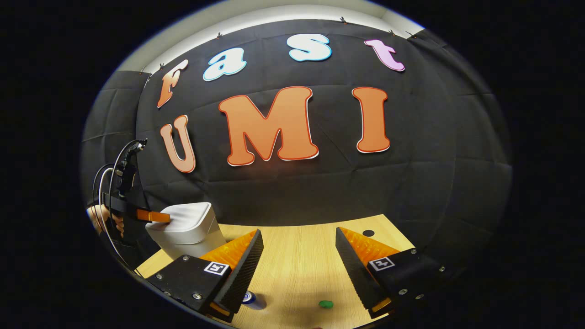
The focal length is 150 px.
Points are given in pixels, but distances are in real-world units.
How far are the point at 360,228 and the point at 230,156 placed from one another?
62.8 cm

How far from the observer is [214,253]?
0.295 feet

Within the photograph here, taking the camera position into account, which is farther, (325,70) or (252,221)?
(252,221)

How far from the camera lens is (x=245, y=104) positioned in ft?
1.571

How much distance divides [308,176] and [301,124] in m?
0.220

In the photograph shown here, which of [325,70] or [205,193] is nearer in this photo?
[325,70]

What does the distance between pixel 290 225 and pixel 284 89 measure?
2.115 ft

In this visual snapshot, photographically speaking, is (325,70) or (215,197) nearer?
(325,70)

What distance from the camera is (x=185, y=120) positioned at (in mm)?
531

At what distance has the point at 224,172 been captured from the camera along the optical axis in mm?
594

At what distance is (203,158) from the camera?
0.590m

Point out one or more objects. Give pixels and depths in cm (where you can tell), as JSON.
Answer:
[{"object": "wooden table", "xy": [301, 265], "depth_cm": 40.0}, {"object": "pop can", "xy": [253, 299]}, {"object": "bin", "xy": [189, 228]}]

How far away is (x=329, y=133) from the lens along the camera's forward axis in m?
0.502

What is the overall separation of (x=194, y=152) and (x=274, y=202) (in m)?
0.453

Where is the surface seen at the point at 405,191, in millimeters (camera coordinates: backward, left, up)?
(-551, -544, -68)

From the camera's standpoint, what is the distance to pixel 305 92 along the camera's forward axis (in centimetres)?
45.3

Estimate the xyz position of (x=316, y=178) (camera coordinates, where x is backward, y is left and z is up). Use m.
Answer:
(-0.564, -0.101, 0.000)

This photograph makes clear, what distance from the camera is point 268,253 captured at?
480 mm
